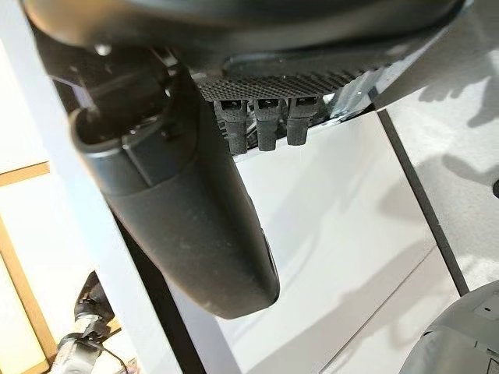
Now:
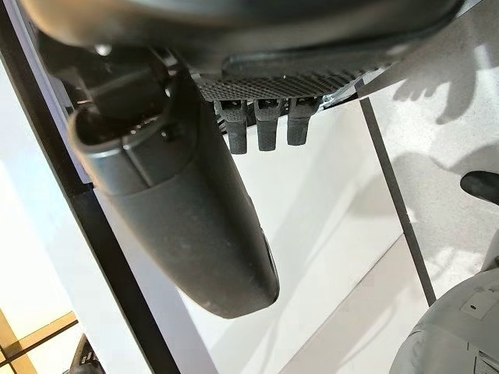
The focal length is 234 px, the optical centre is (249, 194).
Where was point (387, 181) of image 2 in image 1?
[413, 191]
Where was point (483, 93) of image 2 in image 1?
out of view
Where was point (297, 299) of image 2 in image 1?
[322, 313]
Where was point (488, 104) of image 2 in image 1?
out of view
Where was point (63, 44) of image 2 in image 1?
on the gripper
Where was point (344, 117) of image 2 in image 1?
[361, 128]
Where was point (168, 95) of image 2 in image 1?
on the gripper
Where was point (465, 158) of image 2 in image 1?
[495, 163]
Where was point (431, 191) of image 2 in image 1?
[462, 199]
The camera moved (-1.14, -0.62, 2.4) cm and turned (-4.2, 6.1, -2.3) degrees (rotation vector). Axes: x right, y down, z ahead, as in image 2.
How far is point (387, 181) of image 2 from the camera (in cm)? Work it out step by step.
Same point in image 1: (413, 191)
Lens distortion: small
With the camera's turn undone = (413, 191) rotated by (4.2, -6.1, 2.3) degrees = (379, 180)
Parallax in x = 379 − 387 = -8 px, too small to triangulate
Estimated depth ≈ 78.4 cm
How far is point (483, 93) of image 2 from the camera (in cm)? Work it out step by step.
Same point in image 1: out of view, so can't triangulate
Estimated depth ≈ 55.2 cm
